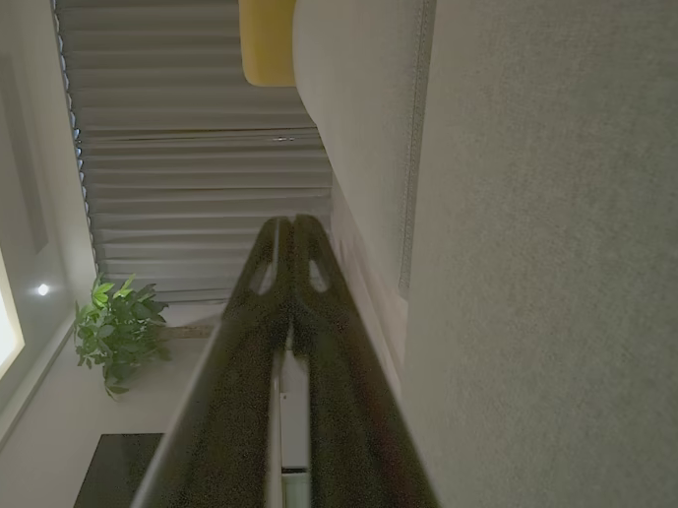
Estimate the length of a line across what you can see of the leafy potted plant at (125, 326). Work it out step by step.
Physical span ≈ 70.2 cm
Edge pixels: (79, 361), (159, 302)
Apparent span = √((159 − 79)² + (361 − 302)²) = 99 px
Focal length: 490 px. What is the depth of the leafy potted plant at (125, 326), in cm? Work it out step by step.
Distance from the camera = focal length × physical span / apparent span = 490 × 70.2 / 99 = 347.5 cm
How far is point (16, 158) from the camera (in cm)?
349.5
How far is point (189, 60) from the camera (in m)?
3.614
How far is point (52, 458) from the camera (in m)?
2.923
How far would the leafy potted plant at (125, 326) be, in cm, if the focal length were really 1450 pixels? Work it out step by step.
Distance from the camera = focal length × physical span / apparent span = 1450 × 70.2 / 99 = 1028.2 cm
